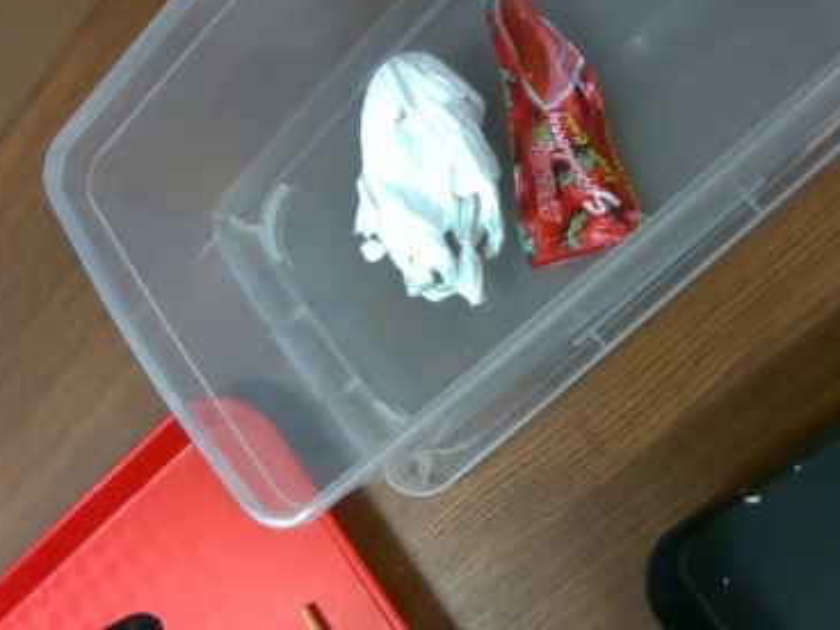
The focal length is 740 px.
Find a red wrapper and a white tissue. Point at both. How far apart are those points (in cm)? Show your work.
Red wrapper: at (580, 211), depth ≈ 30.2 cm
White tissue: at (432, 170), depth ≈ 31.6 cm
Offset in the image plane ≈ 6.6 cm
Depth offset = 31.6 - 30.2 = 1.4 cm
Total distance = √(offset in the image plane² + depth offset²) = √(6.6² + 1.4²) = 6.7 cm
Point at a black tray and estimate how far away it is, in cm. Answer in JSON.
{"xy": [752, 580], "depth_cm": 30.6}
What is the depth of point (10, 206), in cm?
43.0
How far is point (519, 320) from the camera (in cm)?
33.4
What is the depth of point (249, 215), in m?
0.37
